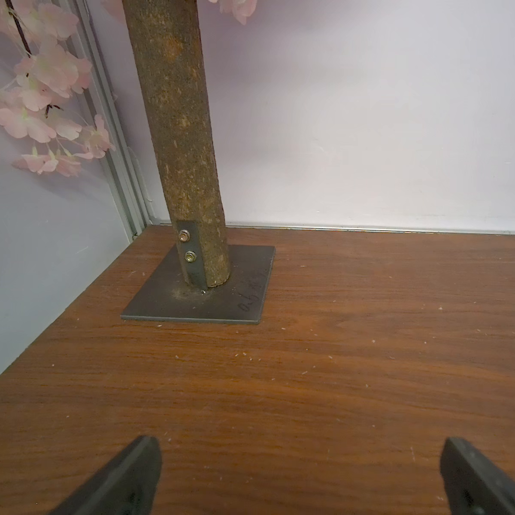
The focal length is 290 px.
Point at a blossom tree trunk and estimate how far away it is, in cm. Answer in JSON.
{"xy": [162, 22], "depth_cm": 19.9}
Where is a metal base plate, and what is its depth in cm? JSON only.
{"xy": [165, 299], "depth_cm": 31.3}
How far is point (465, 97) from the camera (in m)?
0.381
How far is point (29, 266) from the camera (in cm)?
32.2
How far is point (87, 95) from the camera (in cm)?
34.6
